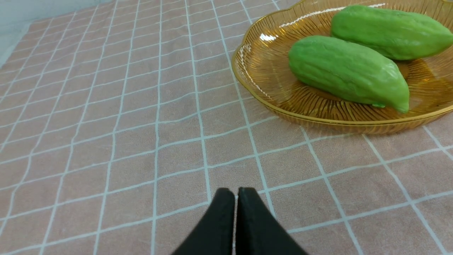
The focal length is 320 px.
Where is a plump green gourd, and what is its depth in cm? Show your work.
Pixel: (338, 66)
Opposite edges: (288, 54), (408, 88)
Apparent size = sqrt((408 - 288)**2 + (88 - 54)**2) = 125 px
True size ~ 11.6 cm
Distance = focal length * true size / apparent size = 320 * 11.6 / 125 = 29.7 cm
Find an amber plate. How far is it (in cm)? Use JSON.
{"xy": [307, 106], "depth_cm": 32.0}
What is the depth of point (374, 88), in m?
0.273
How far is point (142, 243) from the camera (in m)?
0.250
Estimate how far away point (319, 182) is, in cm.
25.5
